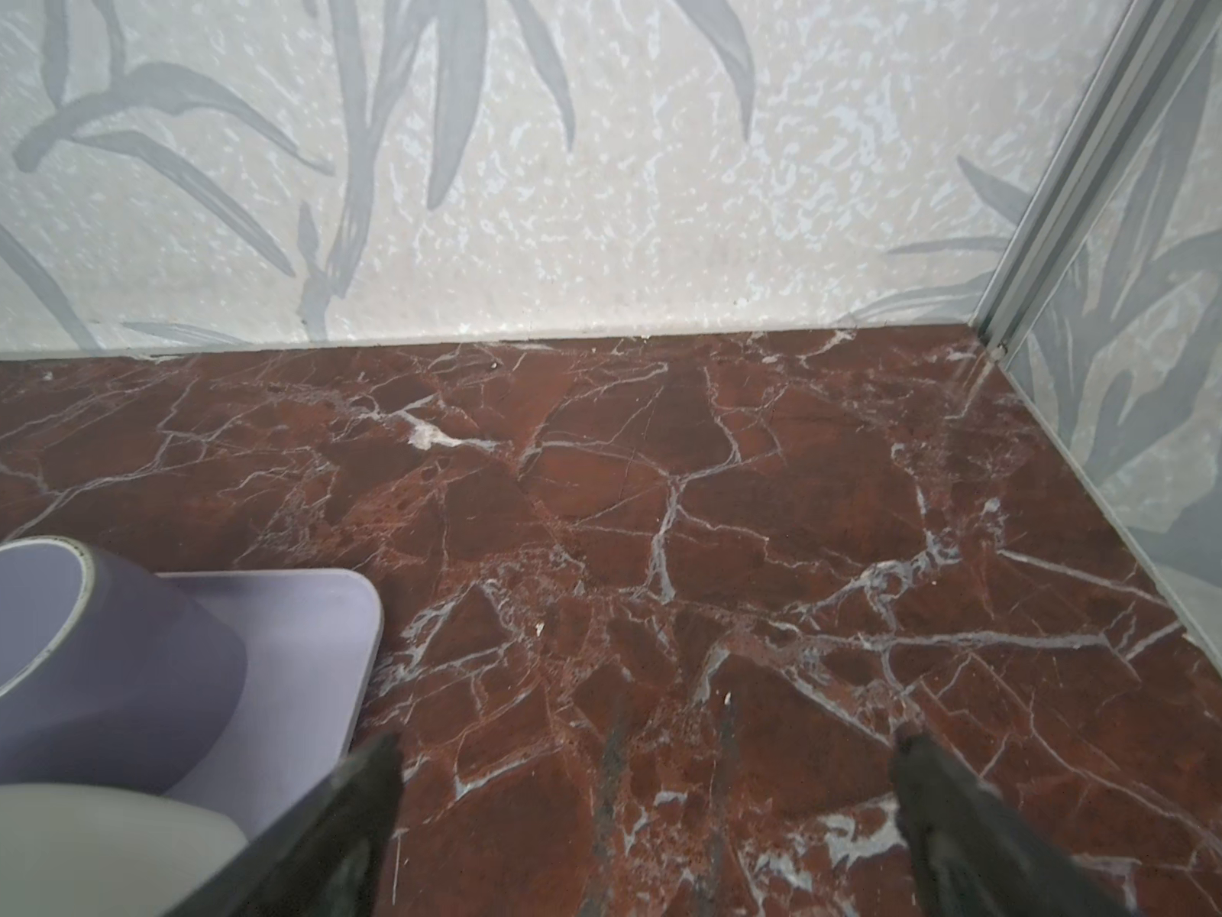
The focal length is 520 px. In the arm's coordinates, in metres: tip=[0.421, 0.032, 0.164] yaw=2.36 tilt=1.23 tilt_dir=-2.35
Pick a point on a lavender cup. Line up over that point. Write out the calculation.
Lavender cup: at (88, 670)
Where the gripper would land: (638, 886)
Offset right in the image ≈ -0.204 m
Offset up in the image ≈ 0.054 m
Image right, in the arm's axes = (cos(yaw), sin(yaw)) = (cos(2.36), sin(2.36)) = (-0.710, 0.704)
Image up, in the arm's axes = (-sin(yaw), cos(yaw)) = (-0.704, -0.710)
Move = offset right × image right + offset up × image up = -0.204 × (-0.710, 0.704) + 0.054 × (-0.704, -0.710) = (0.107, -0.182) m
New position = tip + move = (0.421, 0.032) + (0.107, -0.182) = (0.528, -0.150) m
Length of the move = √(0.107² + (-0.182)²) = 0.211 m
Lined up before moving (within 0.02 m)? 0.211 ≥ 0.02, so no
